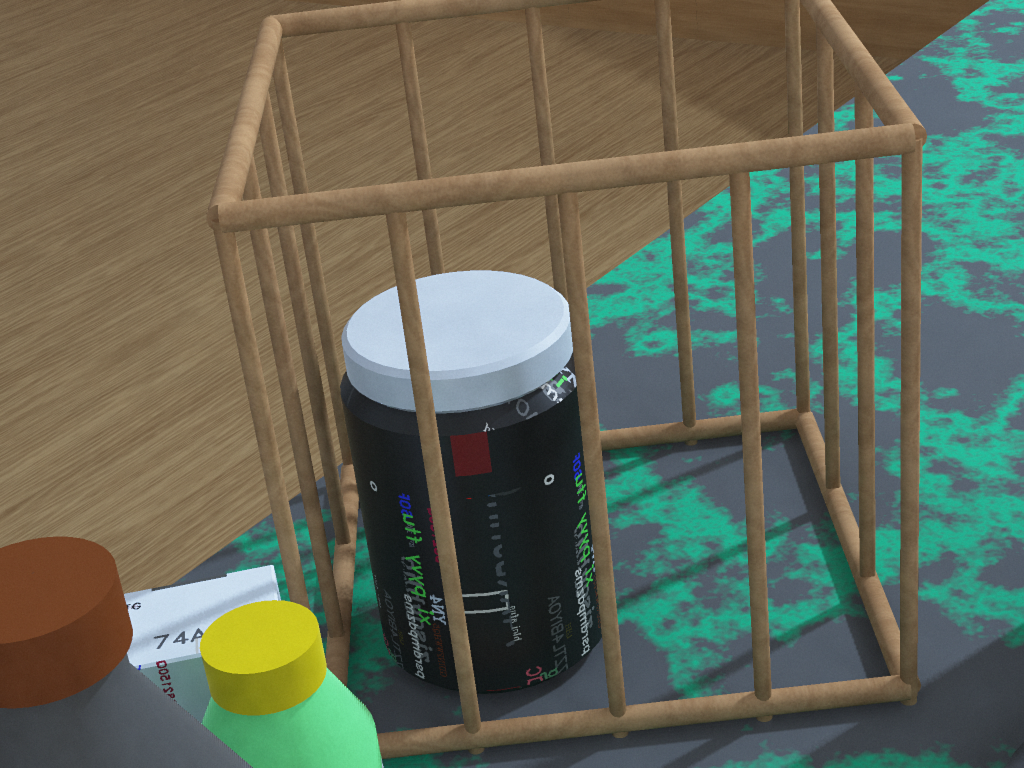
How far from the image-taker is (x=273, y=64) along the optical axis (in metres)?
0.580

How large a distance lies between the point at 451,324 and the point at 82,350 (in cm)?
247.9

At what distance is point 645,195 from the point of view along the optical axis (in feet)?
10.658

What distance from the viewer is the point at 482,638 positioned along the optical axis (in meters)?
0.564

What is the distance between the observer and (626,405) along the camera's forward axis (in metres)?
0.743

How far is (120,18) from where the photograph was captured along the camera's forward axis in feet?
15.468

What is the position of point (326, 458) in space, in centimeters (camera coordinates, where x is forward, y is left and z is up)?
(63.6, 6.9, -2.8)

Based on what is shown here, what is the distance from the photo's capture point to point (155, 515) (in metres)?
2.432

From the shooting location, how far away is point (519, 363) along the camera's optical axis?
525 millimetres

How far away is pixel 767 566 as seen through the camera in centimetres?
62.9

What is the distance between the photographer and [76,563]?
0.289 m

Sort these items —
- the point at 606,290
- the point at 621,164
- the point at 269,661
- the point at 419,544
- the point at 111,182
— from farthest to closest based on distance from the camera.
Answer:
1. the point at 111,182
2. the point at 606,290
3. the point at 419,544
4. the point at 621,164
5. the point at 269,661

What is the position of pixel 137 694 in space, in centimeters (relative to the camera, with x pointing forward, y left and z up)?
(29.4, 6.4, -5.3)

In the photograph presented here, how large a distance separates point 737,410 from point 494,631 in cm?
20.8

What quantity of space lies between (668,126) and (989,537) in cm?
19.3

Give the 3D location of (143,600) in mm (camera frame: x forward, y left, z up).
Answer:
(492, 106, -62)

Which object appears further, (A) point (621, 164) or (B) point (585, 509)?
(B) point (585, 509)

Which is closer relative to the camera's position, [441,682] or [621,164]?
[621,164]

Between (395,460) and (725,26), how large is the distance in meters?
3.574

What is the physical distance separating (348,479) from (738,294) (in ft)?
0.848

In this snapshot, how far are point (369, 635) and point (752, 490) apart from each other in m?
0.173

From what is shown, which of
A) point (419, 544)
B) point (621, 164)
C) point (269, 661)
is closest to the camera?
point (269, 661)
